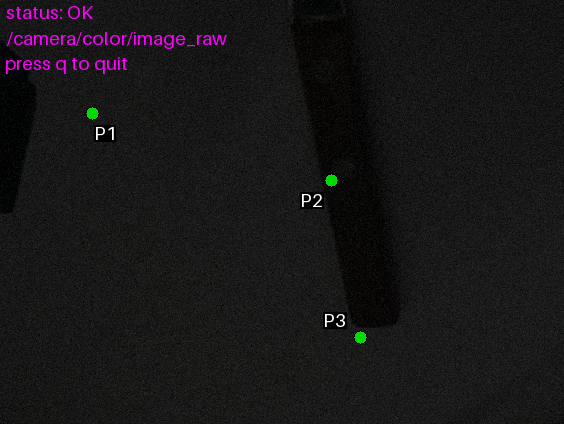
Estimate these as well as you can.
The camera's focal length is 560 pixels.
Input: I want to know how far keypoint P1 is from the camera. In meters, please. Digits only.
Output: 0.165
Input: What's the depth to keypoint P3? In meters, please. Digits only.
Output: 0.197
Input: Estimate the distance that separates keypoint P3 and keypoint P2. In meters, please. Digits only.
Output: 0.073
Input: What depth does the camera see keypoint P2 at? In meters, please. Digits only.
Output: 0.148
